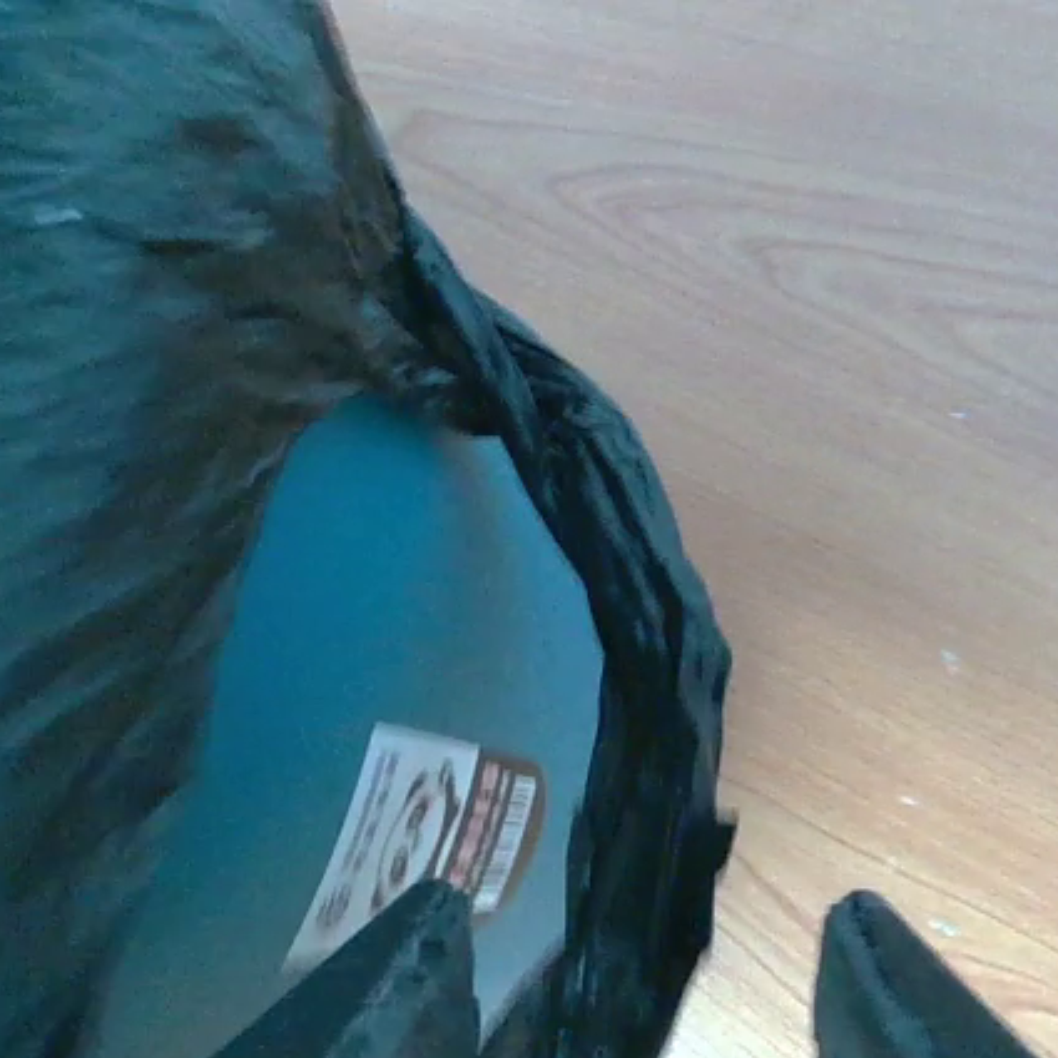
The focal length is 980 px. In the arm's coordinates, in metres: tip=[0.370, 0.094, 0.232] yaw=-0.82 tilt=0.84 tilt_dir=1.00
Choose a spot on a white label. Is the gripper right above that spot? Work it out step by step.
White label: at (424, 835)
Spot straight below the gripper: (704, 924)
Gap right in the image ≈ -0.045 m
Gap up in the image ≈ 0.012 m
Image right, in the arm's axes = (cos(yaw), sin(yaw)) = (cos(-0.82), sin(-0.82)) = (0.682, -0.731)
Image up, in the arm's axes = (-sin(yaw), cos(yaw)) = (0.731, 0.682)
Move = gap right × image right + gap up × image up = -0.045 × (0.682, -0.731) + 0.012 × (0.731, 0.682) = (-0.022, 0.041) m
New position = tip + move = (0.370, 0.094) + (-0.022, 0.041) = (0.348, 0.135) m
Length of the move = √((-0.022)² + 0.041²) = 0.047 m
Lined up (within 0.02 m)? 0.047 ≥ 0.02, so no
